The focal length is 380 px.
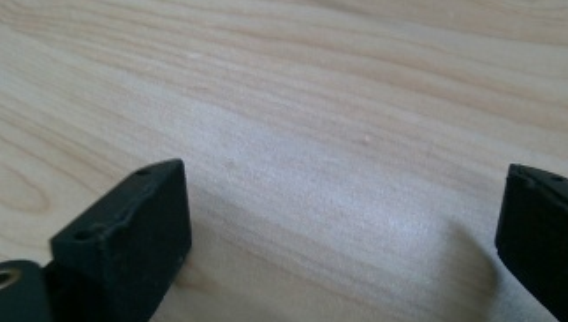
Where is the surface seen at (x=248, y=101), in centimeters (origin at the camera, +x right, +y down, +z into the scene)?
(-1.1, -1.9, 12.4)

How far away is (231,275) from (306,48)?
0.081 metres

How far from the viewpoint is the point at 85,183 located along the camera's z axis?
110 mm

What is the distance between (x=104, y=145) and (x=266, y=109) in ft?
0.161

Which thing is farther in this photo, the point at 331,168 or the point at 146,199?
the point at 331,168

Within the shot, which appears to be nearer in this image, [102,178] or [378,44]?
[102,178]

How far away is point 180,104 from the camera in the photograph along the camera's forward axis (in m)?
0.123

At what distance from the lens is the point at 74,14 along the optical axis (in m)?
0.142

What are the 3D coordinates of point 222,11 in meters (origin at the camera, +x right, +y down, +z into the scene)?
(-0.022, -0.055, 0.143)

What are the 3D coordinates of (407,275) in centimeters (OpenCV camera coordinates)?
(3.3, 3.0, 9.8)

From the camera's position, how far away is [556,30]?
5.49 inches

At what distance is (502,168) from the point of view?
0.368 feet

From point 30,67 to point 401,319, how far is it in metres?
0.137

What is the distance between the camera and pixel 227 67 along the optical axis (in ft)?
0.428

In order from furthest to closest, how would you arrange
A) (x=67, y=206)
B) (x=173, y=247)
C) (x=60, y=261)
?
(x=67, y=206) > (x=173, y=247) > (x=60, y=261)

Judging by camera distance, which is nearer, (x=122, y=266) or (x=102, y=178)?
(x=122, y=266)

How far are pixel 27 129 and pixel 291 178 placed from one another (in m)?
0.080

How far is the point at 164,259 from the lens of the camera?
78 millimetres

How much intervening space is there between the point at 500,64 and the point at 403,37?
0.036 meters

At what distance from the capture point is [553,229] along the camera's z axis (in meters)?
0.070

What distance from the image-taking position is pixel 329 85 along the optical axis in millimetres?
127

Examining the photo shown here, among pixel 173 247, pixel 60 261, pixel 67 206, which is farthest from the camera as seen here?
pixel 67 206

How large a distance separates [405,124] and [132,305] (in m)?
0.091
